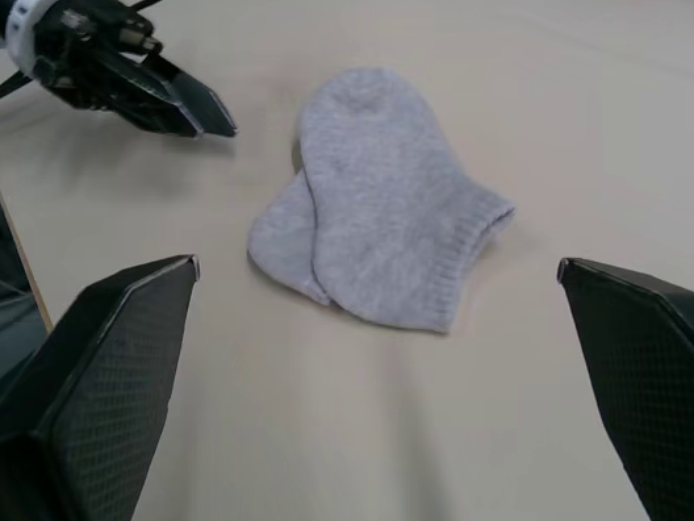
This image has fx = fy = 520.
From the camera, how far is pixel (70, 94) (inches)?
11.6 in
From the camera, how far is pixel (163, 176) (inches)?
12.7 in
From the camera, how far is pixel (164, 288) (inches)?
3.4 in
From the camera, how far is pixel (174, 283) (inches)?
3.6 in
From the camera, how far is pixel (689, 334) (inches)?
2.6 in
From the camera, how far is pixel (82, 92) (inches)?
11.5 in
